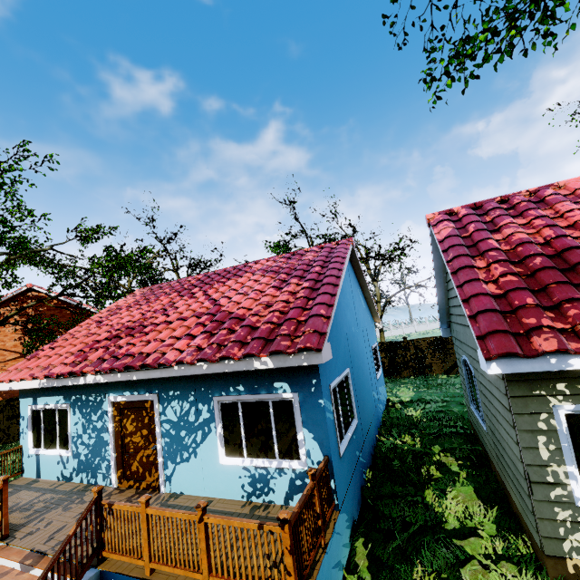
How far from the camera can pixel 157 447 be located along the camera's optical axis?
22.6 feet

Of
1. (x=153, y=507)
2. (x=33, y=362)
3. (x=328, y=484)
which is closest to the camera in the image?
(x=153, y=507)

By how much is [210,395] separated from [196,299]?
156 inches

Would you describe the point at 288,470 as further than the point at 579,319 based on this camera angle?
Yes

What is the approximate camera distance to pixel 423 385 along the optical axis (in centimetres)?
1608

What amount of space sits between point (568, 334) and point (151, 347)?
26.0 feet

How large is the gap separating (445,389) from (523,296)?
1200cm

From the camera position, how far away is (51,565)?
414 cm

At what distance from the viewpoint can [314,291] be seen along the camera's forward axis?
283 inches

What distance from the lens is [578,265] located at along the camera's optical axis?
4.86 metres

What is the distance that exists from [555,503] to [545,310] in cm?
283

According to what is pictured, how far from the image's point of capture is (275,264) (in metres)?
10.6

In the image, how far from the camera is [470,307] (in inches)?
199

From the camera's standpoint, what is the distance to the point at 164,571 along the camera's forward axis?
440cm

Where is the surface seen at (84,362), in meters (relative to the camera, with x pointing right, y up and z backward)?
(-5.38, -1.89, -7.60)

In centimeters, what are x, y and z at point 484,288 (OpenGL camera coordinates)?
(347, 2, -518)

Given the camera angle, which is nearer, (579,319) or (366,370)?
(579,319)

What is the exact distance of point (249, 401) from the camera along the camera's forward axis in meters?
6.09

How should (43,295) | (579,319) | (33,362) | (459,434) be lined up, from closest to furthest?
(579,319) → (33,362) → (459,434) → (43,295)

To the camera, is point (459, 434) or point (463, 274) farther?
point (459, 434)

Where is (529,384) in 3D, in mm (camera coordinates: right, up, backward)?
(3684, -1455, -4457)

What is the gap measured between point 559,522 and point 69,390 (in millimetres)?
11032

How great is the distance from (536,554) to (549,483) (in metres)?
1.58
